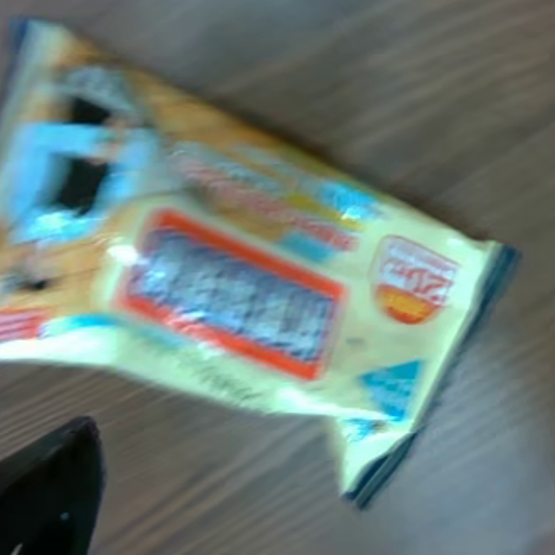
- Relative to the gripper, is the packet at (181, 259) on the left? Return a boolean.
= True
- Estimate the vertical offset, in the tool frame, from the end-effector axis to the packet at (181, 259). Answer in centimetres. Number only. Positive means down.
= 2.7
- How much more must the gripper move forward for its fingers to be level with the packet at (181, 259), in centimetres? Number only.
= 13.2
